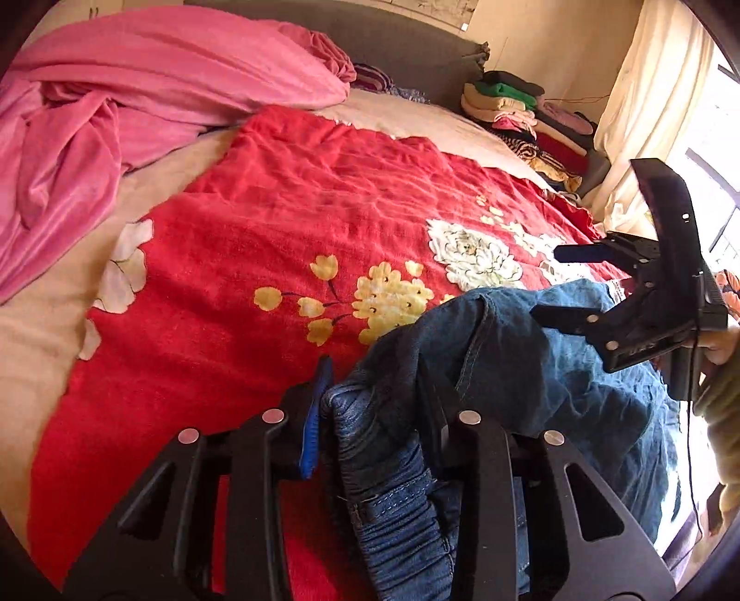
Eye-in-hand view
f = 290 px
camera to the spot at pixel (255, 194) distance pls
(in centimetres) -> 23.7 cm
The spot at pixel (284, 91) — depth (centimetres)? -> 44.4 cm
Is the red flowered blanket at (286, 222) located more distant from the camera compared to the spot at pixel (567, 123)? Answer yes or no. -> No
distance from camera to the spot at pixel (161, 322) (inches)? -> 5.3 in
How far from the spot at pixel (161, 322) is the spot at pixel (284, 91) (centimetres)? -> 52.7 cm
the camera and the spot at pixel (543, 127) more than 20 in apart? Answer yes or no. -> Yes
